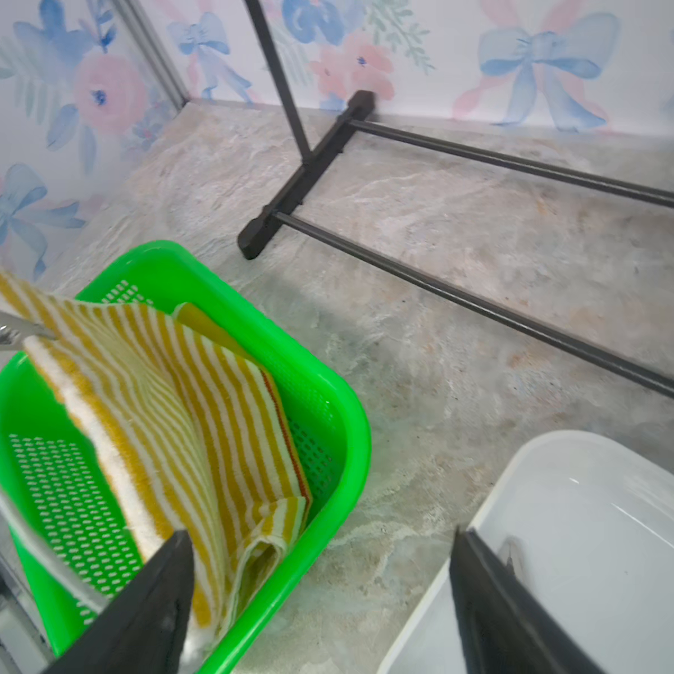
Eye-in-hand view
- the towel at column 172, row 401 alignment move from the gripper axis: left by 141 millimetres, down by 107 millimetres
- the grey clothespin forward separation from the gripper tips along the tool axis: 179 millimetres
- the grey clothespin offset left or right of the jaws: left by 236 millimetres
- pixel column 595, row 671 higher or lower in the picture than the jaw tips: lower
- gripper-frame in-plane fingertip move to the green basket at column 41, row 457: left by 297 millimetres, down by 186 millimetres
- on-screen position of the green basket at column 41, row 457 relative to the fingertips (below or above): above
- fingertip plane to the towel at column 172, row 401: 210 millimetres
